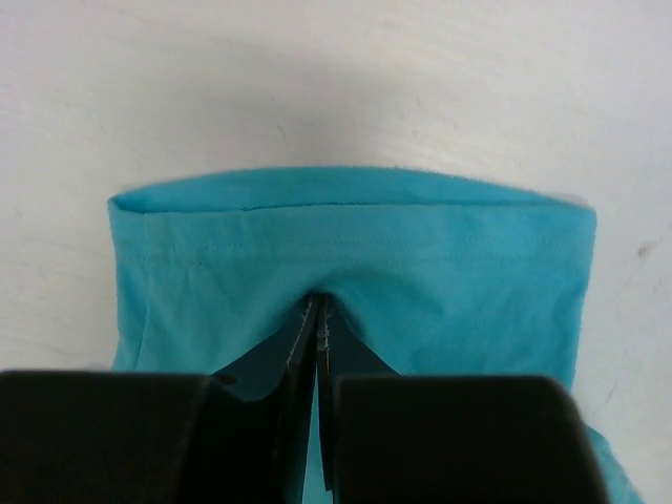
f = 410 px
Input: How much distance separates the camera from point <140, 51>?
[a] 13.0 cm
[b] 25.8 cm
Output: a
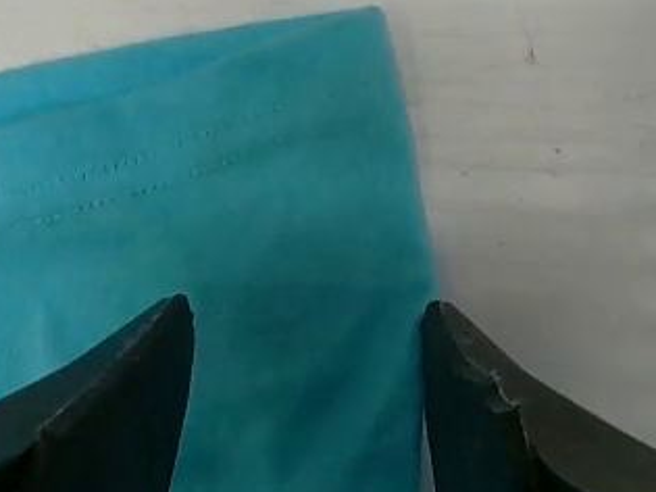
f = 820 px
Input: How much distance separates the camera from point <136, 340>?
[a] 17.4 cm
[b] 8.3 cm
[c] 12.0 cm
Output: c
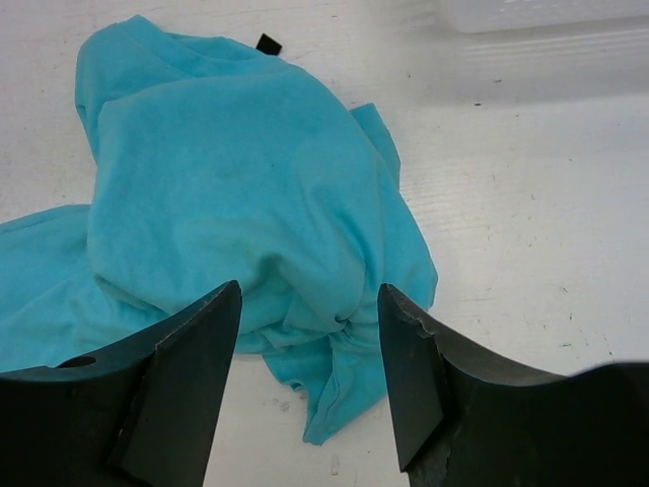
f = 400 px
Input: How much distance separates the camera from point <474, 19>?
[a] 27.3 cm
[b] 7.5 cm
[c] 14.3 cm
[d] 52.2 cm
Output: a
